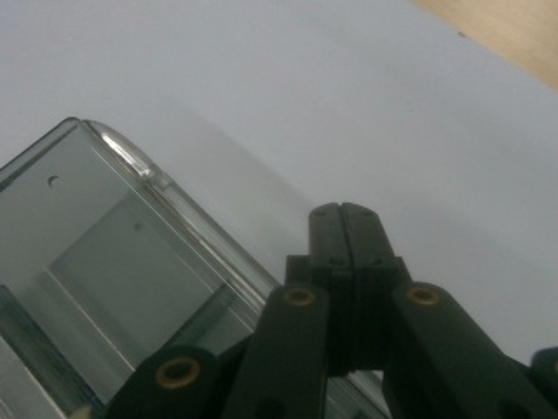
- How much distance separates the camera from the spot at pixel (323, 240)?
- Approximately 3.5 in.
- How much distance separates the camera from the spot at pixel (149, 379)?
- Approximately 2.2 in.
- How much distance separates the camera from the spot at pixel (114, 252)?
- Approximately 5.6 in.
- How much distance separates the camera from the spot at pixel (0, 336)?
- Approximately 5.0 in.
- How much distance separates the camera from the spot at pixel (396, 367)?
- Approximately 2.6 in.
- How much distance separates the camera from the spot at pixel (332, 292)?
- Approximately 3.1 in.
